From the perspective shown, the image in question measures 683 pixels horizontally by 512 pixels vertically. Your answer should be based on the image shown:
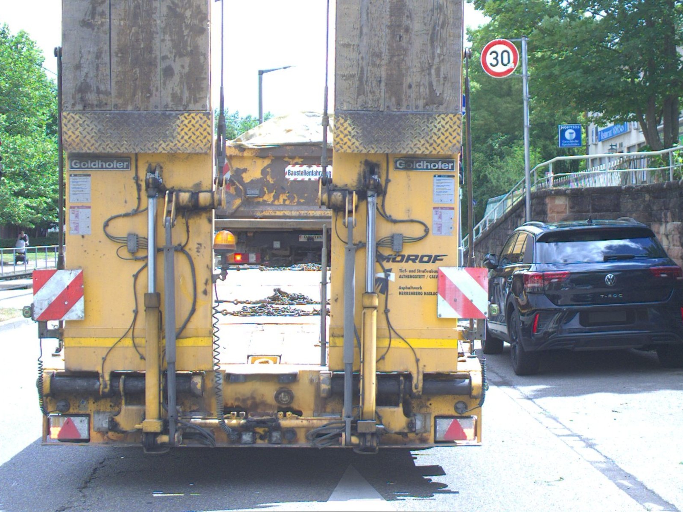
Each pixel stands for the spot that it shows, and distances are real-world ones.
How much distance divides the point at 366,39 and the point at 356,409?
205 cm

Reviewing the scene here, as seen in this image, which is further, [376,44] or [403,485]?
[403,485]

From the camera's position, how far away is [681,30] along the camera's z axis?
23945 mm

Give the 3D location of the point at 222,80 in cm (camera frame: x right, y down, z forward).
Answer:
(-67, -98, 819)

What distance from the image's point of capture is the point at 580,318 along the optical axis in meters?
14.5

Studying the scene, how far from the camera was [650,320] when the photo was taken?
14.2 metres

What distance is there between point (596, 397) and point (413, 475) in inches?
182

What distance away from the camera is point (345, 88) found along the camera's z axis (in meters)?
8.10

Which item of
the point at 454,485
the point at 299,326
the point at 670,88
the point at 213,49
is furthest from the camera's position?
the point at 670,88

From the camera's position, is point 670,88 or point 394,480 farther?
point 670,88

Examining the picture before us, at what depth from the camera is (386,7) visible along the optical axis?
26.5 feet

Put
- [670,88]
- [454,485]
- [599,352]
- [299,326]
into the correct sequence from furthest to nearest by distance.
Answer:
[670,88]
[599,352]
[299,326]
[454,485]

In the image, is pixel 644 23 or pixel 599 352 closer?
pixel 599 352

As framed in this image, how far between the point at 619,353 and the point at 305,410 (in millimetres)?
6785

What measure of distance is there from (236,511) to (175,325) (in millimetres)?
1104

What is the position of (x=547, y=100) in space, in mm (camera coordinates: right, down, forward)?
(3687, -2756, 26173)

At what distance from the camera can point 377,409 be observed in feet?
26.7

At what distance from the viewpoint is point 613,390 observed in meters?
13.5

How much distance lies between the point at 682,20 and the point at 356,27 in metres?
16.8

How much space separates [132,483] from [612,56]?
17783 millimetres

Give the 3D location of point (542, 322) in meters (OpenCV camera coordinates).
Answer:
(1.97, 0.65, 14.37)

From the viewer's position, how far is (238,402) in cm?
850

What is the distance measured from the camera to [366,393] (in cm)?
827
